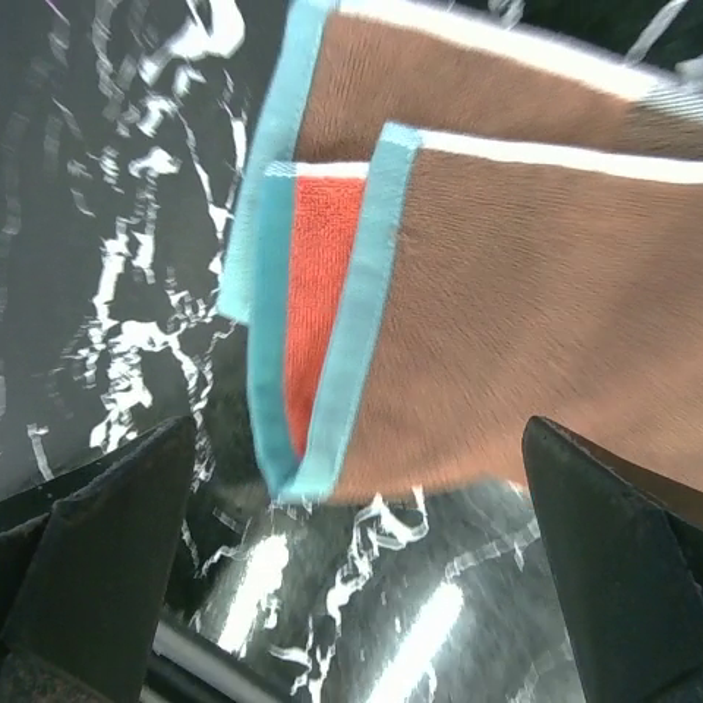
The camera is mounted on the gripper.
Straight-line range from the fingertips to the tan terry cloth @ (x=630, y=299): 88 mm.
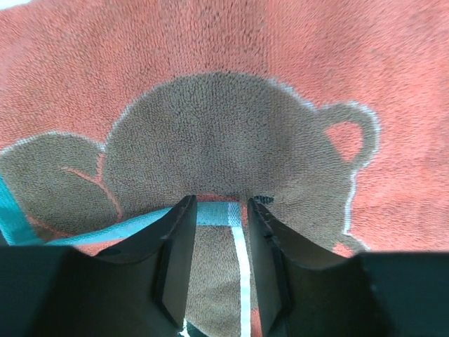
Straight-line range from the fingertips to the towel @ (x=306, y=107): 68 mm.
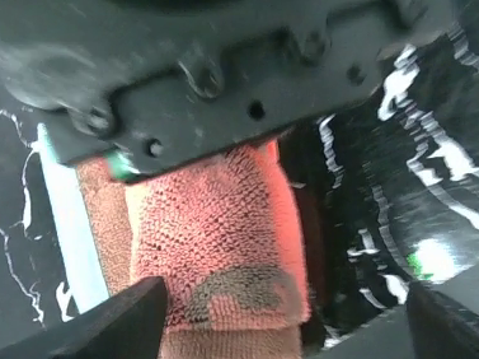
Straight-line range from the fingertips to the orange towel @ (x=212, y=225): 33 mm.
